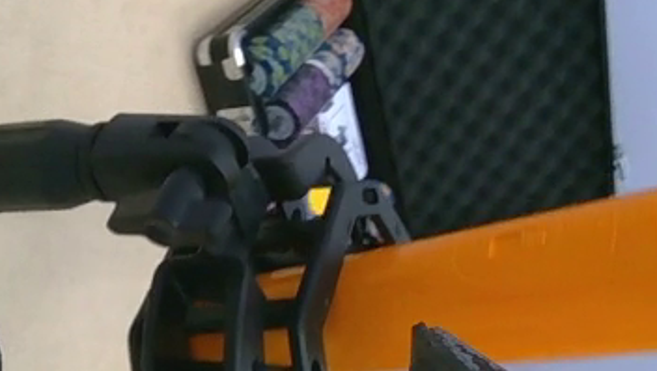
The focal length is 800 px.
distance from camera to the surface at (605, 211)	7 inches.
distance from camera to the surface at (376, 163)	30 inches.
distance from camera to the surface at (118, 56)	18 inches.
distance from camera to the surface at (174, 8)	20 inches.
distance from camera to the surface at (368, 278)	8 inches.
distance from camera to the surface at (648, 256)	7 inches.
